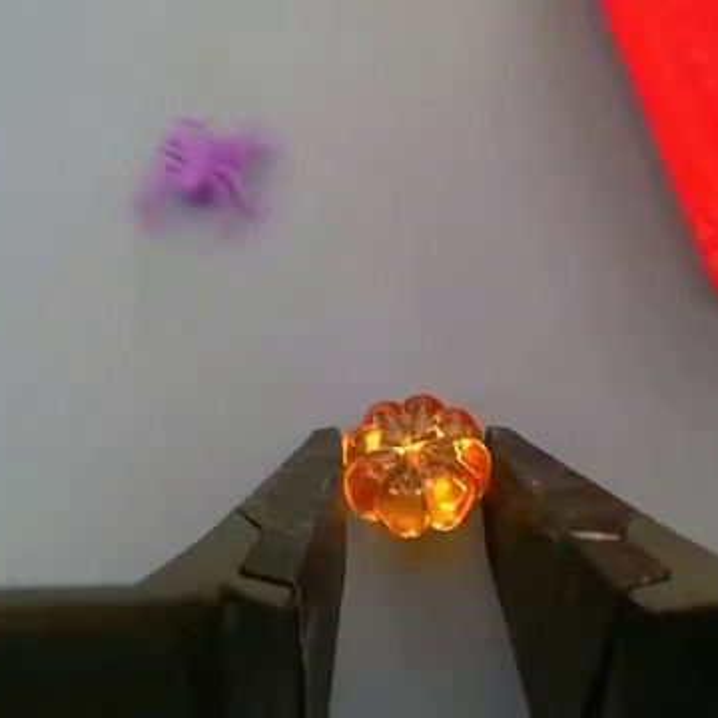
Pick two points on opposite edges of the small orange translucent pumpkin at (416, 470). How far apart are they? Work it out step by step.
Real span ~ 2.2 cm
Edges: (416, 395), (416, 535)
Apparent span = 535 - 395 = 140 px
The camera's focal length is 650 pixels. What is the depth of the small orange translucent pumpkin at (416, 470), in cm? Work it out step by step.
Depth = focal length * real span / apparent span = 650 * 2.2 / 140 = 10.2 cm
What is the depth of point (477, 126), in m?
0.151
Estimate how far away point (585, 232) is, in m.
0.137
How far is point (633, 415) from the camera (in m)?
0.119
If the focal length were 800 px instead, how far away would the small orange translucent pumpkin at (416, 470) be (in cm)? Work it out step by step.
Depth = focal length * real span / apparent span = 800 * 2.2 / 140 = 12.6 cm
